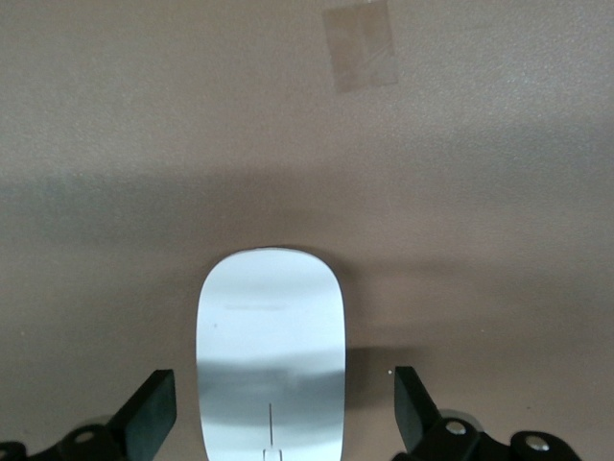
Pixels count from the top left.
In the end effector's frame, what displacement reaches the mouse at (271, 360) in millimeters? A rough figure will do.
To bring the fingertips to the mouse at (271, 360), the gripper must move 4 millimetres to the left, 15 millimetres up and 19 millimetres back.

